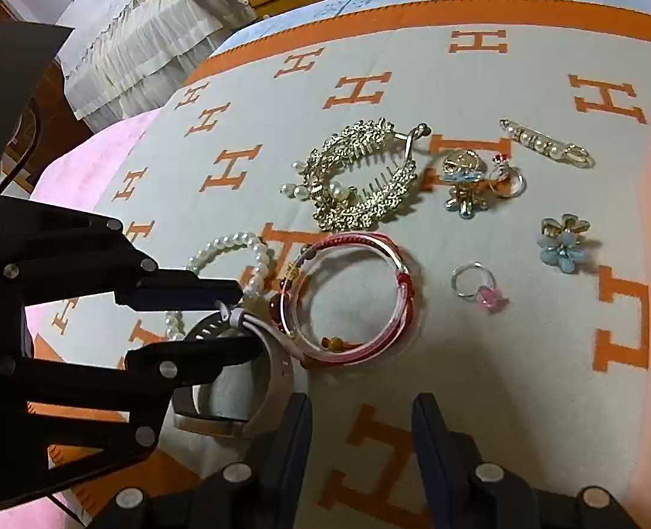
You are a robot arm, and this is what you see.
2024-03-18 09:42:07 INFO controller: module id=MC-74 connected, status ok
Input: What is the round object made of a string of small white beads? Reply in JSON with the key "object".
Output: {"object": "pearl bracelet"}
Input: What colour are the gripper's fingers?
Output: Black
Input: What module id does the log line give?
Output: MC-74
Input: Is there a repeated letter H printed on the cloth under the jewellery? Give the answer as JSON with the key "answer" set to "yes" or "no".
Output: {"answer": "yes"}
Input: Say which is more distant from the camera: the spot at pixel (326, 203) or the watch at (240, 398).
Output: the spot at pixel (326, 203)
